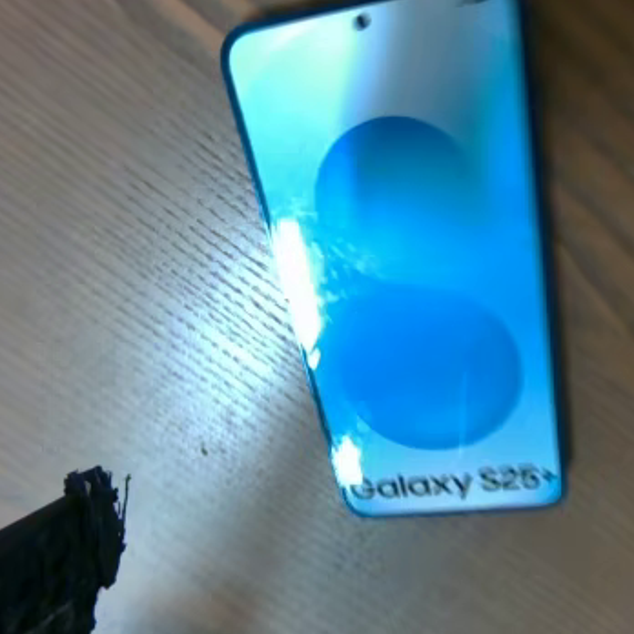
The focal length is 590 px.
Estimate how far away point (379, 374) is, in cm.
18.2
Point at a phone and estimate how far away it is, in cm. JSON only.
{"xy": [379, 84], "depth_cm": 14.8}
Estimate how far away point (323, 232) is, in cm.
16.6
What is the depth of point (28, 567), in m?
0.079
